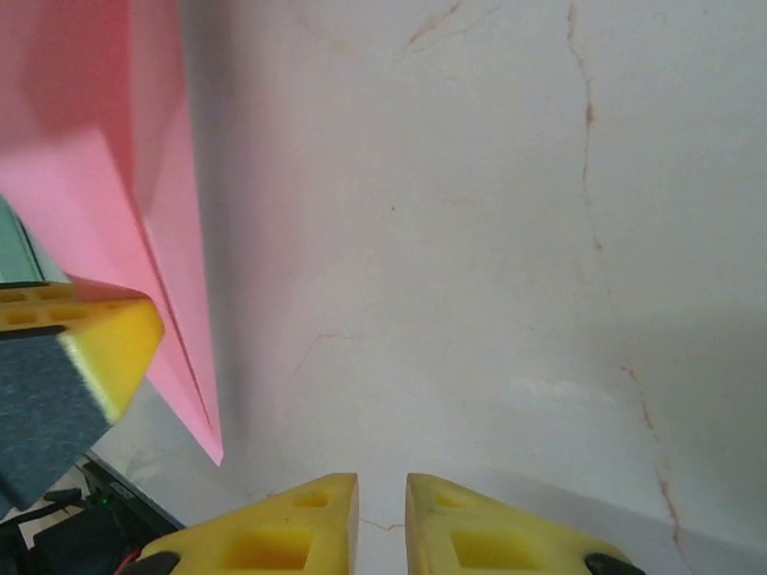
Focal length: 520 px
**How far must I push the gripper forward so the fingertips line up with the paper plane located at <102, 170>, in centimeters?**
~8.1 cm

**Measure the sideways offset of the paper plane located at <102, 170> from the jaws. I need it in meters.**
0.081 m left

